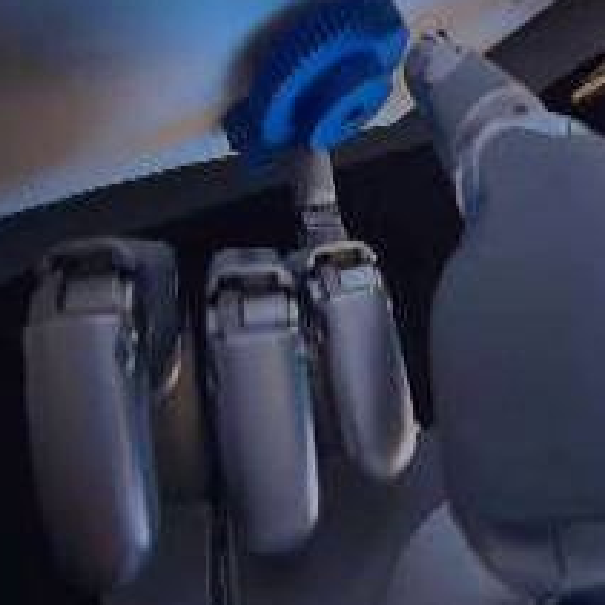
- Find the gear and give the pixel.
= (331, 73)
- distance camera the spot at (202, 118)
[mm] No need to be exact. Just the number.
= 142
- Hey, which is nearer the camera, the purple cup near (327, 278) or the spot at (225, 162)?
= not visible
